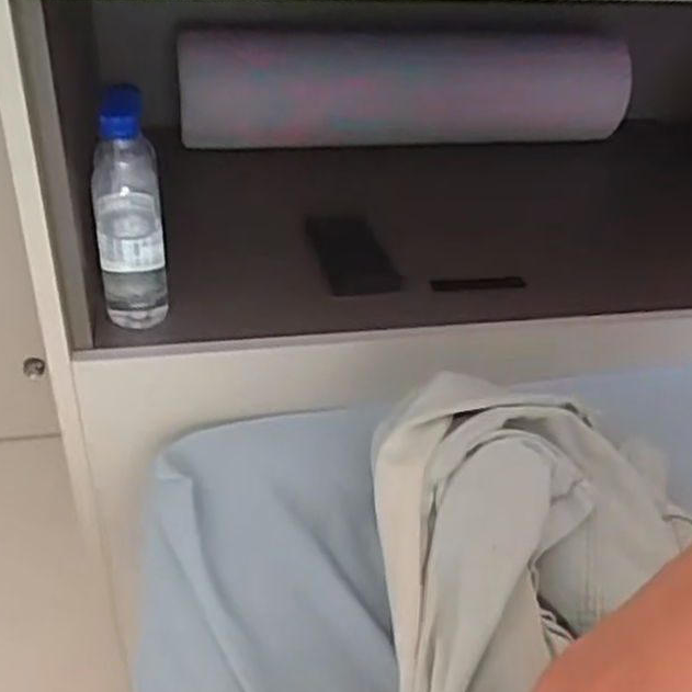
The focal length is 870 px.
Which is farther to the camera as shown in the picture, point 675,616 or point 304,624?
point 304,624

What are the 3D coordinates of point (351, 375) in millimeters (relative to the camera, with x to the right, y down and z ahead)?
(5, 29, 828)

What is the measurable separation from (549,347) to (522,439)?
25.0 centimetres

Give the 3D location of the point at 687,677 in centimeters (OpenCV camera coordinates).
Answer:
(13.8, 13.4, 34.2)

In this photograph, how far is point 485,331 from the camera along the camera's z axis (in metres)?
0.845

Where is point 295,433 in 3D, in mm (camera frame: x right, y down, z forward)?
(-47, 82, 806)

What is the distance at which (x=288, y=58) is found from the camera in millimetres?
1219

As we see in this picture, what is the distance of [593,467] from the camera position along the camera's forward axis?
68.9 centimetres

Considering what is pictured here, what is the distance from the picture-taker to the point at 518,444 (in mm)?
626

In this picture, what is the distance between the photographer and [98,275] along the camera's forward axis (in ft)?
2.601

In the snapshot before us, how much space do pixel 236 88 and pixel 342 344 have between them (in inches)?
21.11

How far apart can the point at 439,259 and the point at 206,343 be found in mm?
537

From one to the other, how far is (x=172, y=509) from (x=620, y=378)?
482mm

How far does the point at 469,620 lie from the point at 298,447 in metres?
0.288

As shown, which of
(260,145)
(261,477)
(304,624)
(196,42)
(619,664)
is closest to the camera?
(619,664)

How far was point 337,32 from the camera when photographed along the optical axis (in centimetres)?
133.2

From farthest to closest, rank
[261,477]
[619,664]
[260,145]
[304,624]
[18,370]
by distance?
[18,370] > [260,145] > [261,477] > [304,624] > [619,664]

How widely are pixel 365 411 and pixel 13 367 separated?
2.803 feet

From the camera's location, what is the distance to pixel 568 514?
609 millimetres

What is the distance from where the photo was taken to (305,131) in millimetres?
1273

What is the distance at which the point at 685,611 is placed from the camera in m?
0.360

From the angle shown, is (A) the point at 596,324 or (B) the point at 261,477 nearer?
(B) the point at 261,477

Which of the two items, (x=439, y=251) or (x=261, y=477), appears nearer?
(x=261, y=477)
